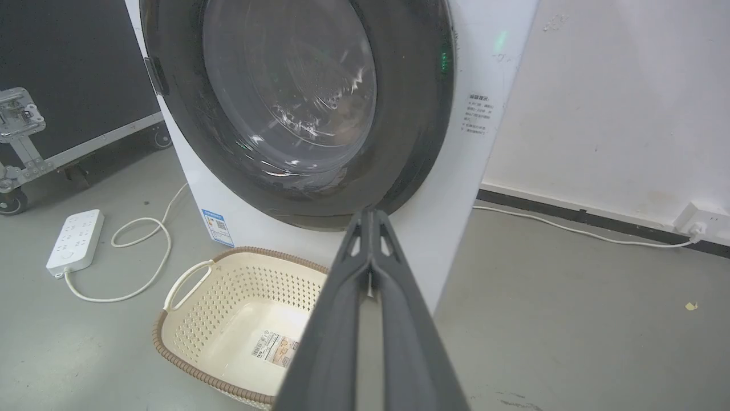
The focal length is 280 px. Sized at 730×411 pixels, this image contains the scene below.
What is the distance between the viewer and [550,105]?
29.90 inches

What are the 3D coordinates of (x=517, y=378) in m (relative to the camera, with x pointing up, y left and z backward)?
(-0.347, -0.305, -0.536)

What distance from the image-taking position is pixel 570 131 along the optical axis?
773mm

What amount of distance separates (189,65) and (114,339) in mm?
583

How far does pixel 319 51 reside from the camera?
401mm

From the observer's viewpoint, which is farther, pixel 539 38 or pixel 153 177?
pixel 153 177

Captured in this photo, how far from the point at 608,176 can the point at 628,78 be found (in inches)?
10.81

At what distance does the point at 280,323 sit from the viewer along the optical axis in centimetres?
60.8

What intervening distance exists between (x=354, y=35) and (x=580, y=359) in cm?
75.0

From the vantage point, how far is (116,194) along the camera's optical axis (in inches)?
38.52

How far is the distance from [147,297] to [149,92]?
861 mm

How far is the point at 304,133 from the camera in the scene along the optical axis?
0.50 meters

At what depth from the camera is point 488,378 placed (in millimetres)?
539

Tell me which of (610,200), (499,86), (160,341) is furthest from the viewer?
(610,200)

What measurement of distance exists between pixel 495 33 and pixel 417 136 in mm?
132

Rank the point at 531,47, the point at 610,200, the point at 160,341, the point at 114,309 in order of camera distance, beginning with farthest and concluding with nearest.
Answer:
the point at 610,200 → the point at 531,47 → the point at 114,309 → the point at 160,341

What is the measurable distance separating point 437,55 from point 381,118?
3.89 inches

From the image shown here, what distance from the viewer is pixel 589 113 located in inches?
28.84

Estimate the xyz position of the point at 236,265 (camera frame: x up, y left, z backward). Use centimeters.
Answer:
(-13.2, 26.8, -58.7)

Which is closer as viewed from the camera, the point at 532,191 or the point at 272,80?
the point at 272,80

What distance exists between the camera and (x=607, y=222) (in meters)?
0.86

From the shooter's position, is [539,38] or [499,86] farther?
[539,38]

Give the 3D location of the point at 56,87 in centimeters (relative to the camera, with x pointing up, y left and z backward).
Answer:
(35.6, 94.6, -80.4)
